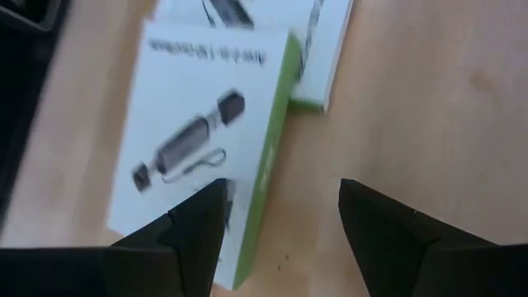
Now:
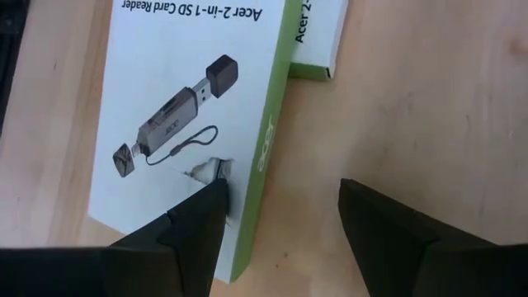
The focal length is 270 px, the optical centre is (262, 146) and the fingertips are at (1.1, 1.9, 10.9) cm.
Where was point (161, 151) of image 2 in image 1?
[175, 170]
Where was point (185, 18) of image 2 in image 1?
[202, 61]
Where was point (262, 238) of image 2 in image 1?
[264, 248]
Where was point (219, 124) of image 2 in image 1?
[227, 149]
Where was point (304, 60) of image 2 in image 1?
[301, 97]
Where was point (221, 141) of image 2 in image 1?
[228, 164]
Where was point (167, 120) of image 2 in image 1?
[182, 143]
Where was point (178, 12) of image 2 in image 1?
[197, 56]
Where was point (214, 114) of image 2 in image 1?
[223, 140]
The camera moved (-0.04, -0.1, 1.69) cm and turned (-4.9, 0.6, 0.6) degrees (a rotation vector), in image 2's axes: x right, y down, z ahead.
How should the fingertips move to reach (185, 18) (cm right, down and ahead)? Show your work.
Same point in image 1: (202, 61)
Lens distortion: small
Corrected for the turn = (202, 61) rotated by (4.9, -0.6, -0.6) degrees = (196, 35)
Parallax in y = 35 - 18 = 17 px
Pixels from centre = 35 - 146 = -111 px
Depth = (focal length × move down - pixels from centre × move ahead) / parallax = (270 × (-0.1) - (-111) × 1.69) / 17 = (-27 - (-187.59)) / 17 = 160.59 / 17 = 9.4 cm
Right of the camera = (x - centre x) × depth / focal length = (185 - 262) × 9.4 / 270 = -2.7 cm
Down from the camera = (y - centre y) × depth / focal length = (18 - 146) × 9.4 / 270 = -4.5 cm
Offset = (right, down, depth) - fingertips = (-2.7, -4.5, 9.4) - (1.1, 1.9, 10.9) = (-3.8, -6.4, -1.5) cm
Is that point where the fingertips would close? no
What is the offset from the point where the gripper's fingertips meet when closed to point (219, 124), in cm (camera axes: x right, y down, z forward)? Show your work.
Same point in image 1: (227, 149)
Lens distortion: small
Corrected for the turn = (227, 149) rotated by (4.9, -0.6, -0.6) degrees = (224, 126)
Parallax in x = 224 - 219 = 5 px, too small to triangulate
Depth by eye ≈ 10.0 cm
Right of the camera = (x - centre x) × depth / focal length = (219 - 262) × 10.0 / 270 = -1.6 cm
Down from the camera = (y - centre y) × depth / focal length = (124 - 146) × 10.0 / 270 = -0.8 cm
Offset = (right, down, depth) - fingertips = (-1.6, -0.8, 10.0) - (1.1, 1.9, 10.9) = (-2.7, -2.7, -0.9) cm
Is that point where the fingertips would close? no
